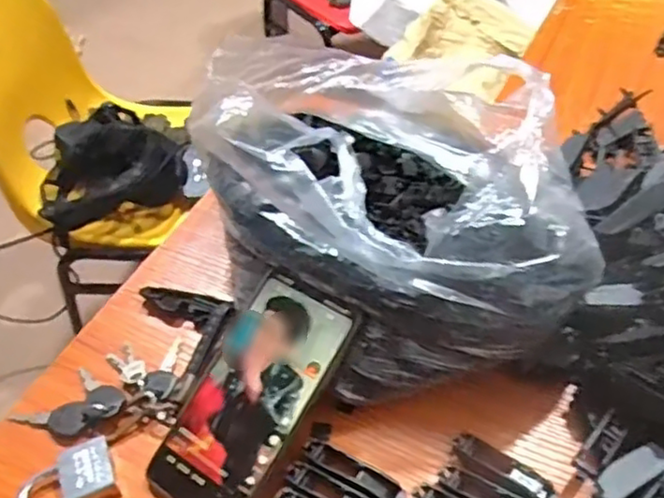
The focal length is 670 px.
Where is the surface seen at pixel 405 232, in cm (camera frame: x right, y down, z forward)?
(5.5, -1.2, 49.4)

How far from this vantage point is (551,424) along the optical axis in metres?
0.457

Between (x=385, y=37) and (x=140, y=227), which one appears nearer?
(x=140, y=227)

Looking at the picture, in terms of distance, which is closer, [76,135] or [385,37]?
[76,135]

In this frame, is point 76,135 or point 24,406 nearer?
point 24,406

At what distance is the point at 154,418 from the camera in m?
0.470

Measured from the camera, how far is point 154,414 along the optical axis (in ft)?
1.542

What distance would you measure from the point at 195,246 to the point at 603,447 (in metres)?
0.360

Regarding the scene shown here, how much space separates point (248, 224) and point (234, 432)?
0.145 metres

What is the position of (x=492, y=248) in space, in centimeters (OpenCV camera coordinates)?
(9.8, 0.0, 40.8)

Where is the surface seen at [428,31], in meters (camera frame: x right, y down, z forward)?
(0.195, -0.440, 1.348)

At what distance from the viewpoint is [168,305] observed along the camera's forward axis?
53.2 cm

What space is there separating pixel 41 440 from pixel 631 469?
15.21 inches

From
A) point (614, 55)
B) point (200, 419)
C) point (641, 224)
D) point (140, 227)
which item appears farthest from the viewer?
point (140, 227)

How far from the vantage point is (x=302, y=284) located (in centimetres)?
46.3

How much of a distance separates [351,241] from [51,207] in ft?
2.489

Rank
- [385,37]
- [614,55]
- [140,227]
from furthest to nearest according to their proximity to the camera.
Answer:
[385,37]
[140,227]
[614,55]

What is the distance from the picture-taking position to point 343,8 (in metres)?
1.447

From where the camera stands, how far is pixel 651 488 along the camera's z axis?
1.265ft

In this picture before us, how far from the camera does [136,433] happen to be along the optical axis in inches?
18.35

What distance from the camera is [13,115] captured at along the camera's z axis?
1.000 meters

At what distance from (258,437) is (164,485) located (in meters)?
0.071

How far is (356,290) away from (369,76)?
205 mm
